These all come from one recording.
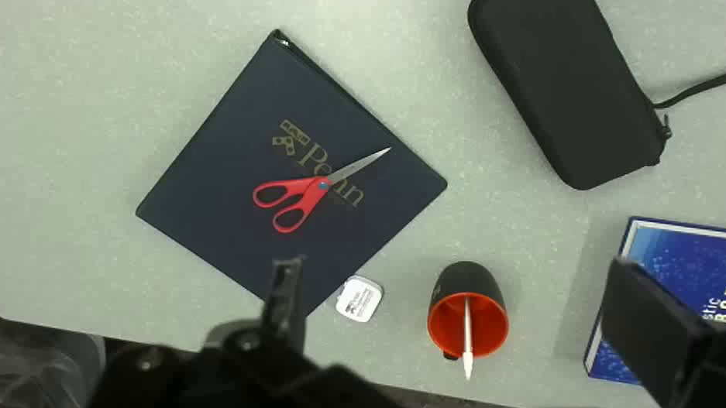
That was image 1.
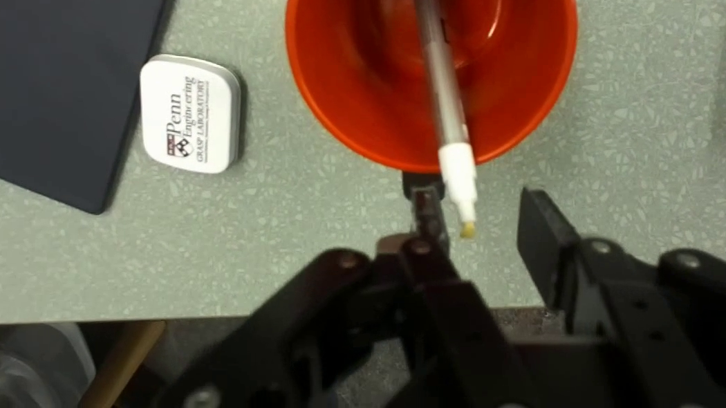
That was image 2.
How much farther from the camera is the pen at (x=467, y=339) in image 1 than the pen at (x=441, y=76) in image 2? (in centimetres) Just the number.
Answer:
47.9
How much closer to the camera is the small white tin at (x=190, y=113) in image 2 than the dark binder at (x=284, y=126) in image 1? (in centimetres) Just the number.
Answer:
38.5
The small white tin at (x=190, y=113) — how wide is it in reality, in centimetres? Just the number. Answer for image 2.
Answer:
5.2
